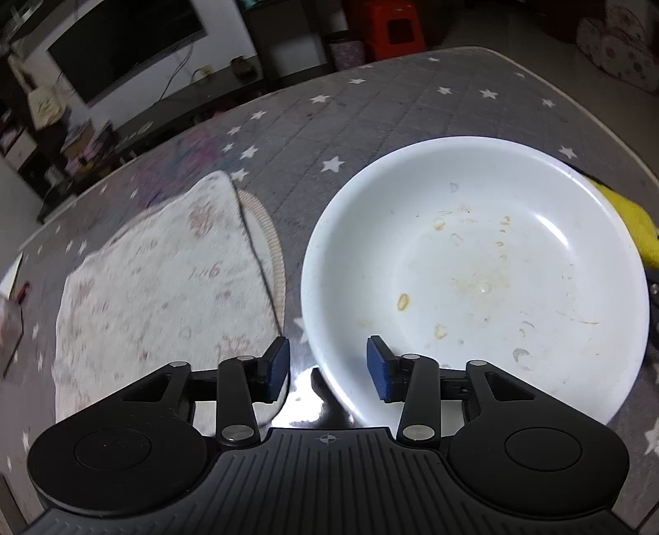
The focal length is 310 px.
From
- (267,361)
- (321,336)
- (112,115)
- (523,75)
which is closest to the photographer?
(267,361)

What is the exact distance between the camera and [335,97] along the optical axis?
1.195ft

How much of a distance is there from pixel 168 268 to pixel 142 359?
0.093 m

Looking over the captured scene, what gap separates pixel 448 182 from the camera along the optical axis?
21.3 centimetres

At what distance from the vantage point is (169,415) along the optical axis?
0.063 m

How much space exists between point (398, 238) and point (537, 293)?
10.6cm

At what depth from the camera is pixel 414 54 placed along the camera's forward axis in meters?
0.405

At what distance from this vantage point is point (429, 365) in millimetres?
97

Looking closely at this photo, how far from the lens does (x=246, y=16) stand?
1186 mm

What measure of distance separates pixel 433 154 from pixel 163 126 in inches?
68.34

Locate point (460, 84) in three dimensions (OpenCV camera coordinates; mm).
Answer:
(177, -249, 329)

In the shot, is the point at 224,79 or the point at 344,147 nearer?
the point at 344,147

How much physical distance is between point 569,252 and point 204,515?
24.2cm

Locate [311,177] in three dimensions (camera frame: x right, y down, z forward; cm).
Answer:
(-1.6, -8.8, 28.5)

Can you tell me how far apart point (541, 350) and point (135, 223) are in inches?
16.85

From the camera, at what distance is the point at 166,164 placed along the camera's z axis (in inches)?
15.21

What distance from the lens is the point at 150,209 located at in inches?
13.19

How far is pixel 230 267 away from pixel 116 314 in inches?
5.67

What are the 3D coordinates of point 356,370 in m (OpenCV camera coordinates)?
(0.014, 0.049, 0.146)

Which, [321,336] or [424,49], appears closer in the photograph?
[321,336]

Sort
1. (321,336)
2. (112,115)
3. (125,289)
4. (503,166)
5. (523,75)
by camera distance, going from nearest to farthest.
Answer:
(321,336) → (503,166) → (125,289) → (523,75) → (112,115)

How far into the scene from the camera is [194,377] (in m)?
0.090

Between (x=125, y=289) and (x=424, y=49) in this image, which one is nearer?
(x=125, y=289)
